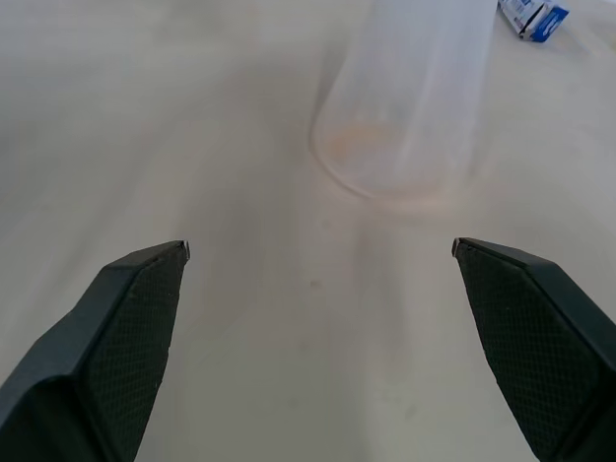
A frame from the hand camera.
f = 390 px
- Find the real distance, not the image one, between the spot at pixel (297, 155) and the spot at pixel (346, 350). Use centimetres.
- 12 cm.
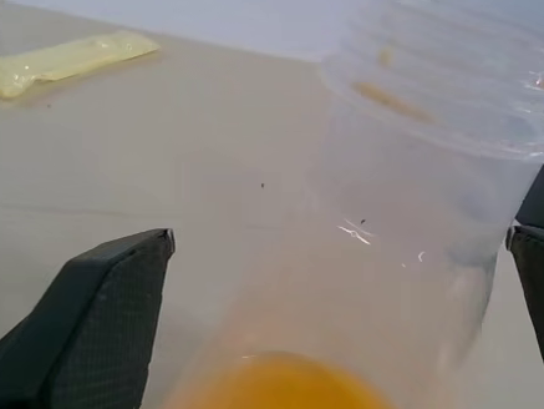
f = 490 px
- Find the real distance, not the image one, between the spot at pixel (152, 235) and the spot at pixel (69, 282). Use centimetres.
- 3 cm.
